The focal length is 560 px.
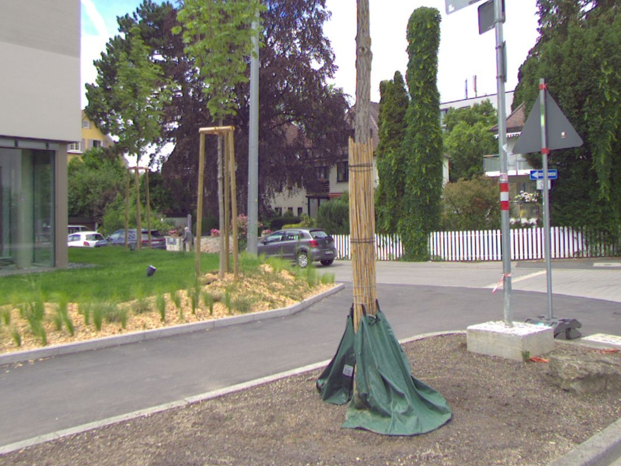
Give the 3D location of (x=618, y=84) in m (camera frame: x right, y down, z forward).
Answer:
(9.13, -4.28, 17.10)

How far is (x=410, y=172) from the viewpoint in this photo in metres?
21.0

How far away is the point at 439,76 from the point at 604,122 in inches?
229

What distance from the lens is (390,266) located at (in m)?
19.8

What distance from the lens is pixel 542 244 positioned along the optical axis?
19474 mm

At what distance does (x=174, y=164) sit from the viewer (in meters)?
37.8

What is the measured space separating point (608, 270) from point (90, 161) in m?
49.1

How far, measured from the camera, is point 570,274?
15131 mm

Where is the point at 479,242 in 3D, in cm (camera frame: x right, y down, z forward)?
(588, 31, 2021)

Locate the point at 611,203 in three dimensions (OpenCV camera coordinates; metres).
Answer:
(9.76, -0.96, 19.00)

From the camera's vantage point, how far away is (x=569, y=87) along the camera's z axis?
1773 cm

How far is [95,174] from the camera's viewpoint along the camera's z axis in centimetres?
5080

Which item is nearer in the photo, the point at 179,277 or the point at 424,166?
the point at 179,277

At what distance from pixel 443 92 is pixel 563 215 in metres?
5.99

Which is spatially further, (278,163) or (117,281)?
(278,163)

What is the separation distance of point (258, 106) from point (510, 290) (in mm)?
8310

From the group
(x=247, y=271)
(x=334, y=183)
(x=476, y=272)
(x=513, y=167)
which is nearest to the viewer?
(x=247, y=271)

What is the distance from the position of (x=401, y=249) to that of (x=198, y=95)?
18.4 metres

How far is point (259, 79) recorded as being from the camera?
1595 centimetres

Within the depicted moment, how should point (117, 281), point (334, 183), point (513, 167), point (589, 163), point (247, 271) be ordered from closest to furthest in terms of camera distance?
point (117, 281)
point (247, 271)
point (589, 163)
point (513, 167)
point (334, 183)

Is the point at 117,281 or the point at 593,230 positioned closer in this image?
the point at 117,281

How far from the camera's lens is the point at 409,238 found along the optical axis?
21.4 meters

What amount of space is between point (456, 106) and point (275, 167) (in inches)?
1836
